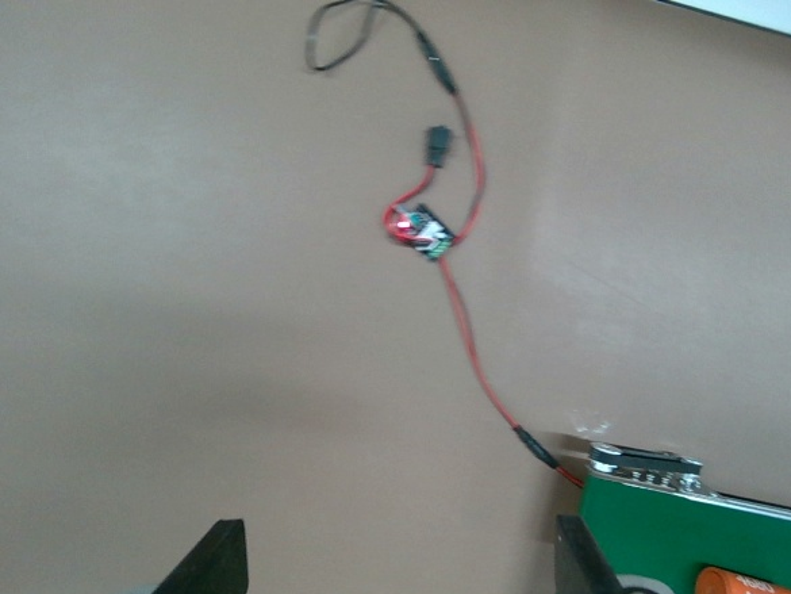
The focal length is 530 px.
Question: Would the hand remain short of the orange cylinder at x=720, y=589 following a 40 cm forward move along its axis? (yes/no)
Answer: no

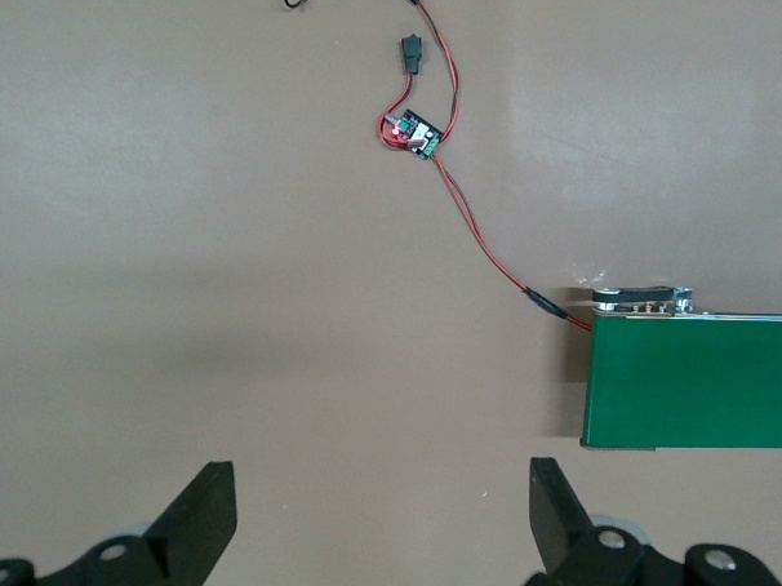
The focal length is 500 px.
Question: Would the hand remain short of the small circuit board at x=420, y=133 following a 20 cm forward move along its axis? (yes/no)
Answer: yes

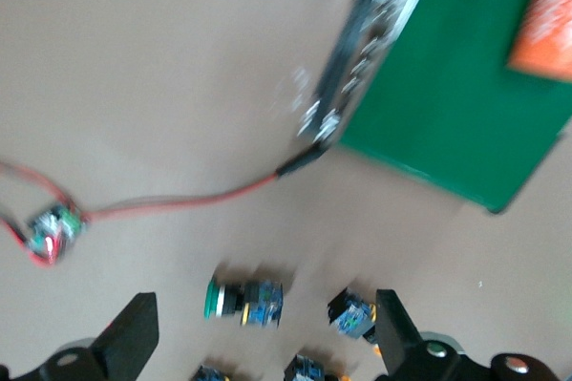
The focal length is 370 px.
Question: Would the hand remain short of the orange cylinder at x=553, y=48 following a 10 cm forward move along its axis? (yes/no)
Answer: no

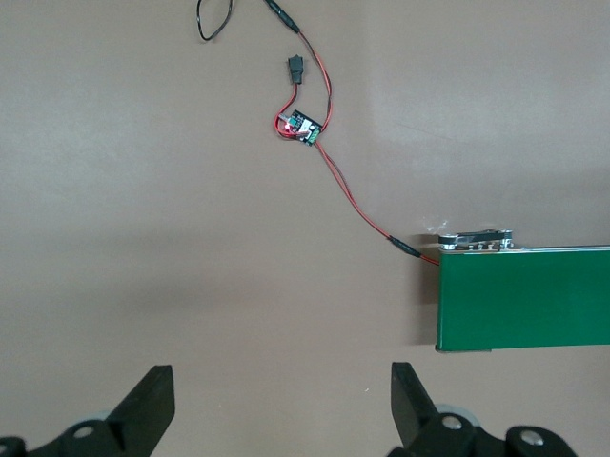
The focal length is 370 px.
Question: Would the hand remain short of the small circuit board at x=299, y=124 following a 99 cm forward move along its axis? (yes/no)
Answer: no

